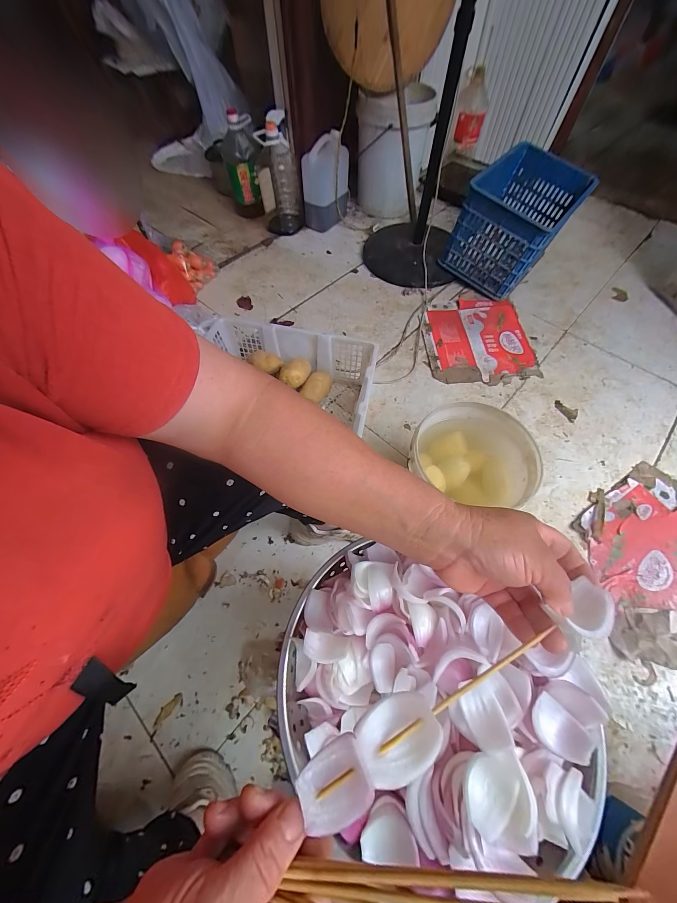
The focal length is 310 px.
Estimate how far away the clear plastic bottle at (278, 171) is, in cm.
115.7
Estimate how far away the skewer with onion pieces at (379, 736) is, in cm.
20.2
